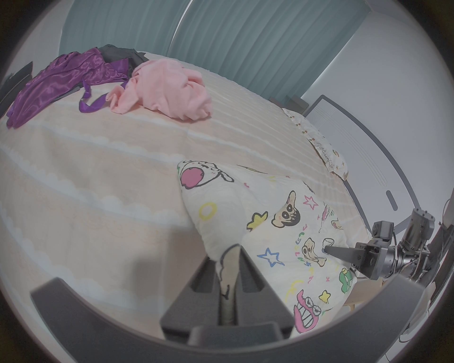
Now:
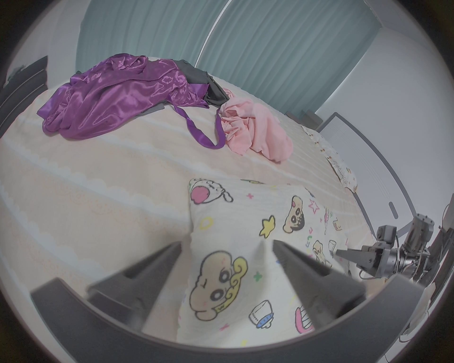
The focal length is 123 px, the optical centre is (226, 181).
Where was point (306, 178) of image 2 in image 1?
[244, 145]
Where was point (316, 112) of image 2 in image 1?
[301, 97]
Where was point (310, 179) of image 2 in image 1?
[256, 147]
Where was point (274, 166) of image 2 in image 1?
[174, 124]
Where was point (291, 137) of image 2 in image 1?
[253, 110]
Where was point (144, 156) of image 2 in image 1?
out of view
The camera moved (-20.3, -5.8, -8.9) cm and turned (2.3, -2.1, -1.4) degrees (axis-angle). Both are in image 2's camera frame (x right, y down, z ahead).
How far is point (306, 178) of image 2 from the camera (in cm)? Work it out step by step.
Match in image 1: (244, 145)
Lens distortion: too large to triangulate
Estimated depth: about 34.6 cm
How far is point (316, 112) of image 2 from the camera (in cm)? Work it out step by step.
Match in image 1: (301, 97)
Lens distortion: too large to triangulate
Estimated depth: about 136.0 cm
